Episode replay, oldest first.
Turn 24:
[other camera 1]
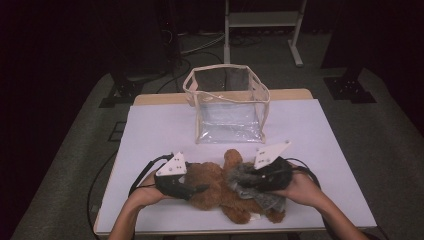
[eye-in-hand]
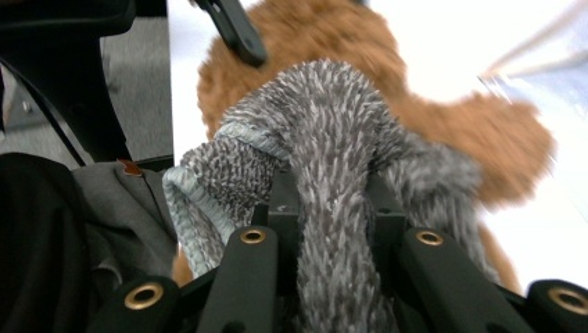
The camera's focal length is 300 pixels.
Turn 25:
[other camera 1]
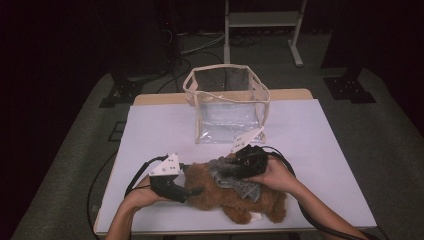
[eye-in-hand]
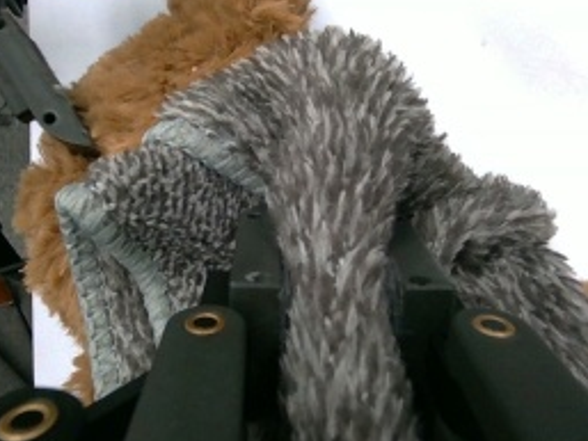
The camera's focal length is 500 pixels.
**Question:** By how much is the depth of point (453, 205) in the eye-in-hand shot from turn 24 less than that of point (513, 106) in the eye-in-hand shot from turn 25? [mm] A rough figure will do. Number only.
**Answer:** 150

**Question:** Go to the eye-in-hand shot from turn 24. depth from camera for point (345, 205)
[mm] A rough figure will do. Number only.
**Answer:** 78

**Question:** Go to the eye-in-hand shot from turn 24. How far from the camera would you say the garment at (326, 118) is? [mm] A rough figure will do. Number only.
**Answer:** 93

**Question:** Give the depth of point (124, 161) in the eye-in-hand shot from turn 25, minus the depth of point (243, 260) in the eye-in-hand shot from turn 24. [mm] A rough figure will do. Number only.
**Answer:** 51

